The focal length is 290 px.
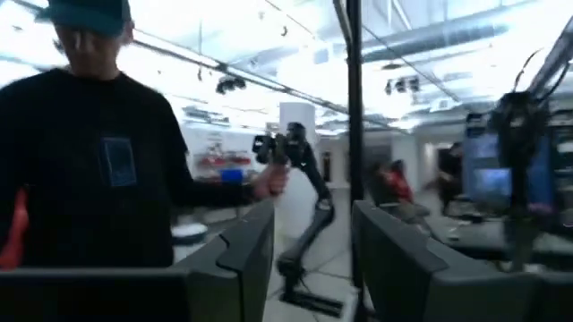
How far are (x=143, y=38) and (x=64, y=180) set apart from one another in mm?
3451

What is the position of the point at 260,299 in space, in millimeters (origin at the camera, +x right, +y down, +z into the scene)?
(-7, 38, 80)

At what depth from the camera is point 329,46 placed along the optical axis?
3.964m

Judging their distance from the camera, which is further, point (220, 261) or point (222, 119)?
point (222, 119)

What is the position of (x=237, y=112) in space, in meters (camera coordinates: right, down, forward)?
(-0.767, -0.780, 4.528)

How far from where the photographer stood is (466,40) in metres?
3.706

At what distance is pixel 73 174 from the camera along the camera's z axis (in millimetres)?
526

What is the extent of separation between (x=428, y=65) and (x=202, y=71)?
3.185m

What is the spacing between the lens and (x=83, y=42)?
534 mm

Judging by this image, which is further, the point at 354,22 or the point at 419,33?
the point at 419,33

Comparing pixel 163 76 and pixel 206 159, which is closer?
pixel 163 76

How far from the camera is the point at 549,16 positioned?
336.6 centimetres

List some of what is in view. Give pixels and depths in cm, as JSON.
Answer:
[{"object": "person", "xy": [90, 170], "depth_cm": 54.3}]

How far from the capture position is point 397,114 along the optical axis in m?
4.511

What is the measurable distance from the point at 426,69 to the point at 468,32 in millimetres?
723

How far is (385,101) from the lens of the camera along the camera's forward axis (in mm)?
4442

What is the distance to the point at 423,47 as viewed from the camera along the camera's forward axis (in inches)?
147.91

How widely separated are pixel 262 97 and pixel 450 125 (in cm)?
285.5
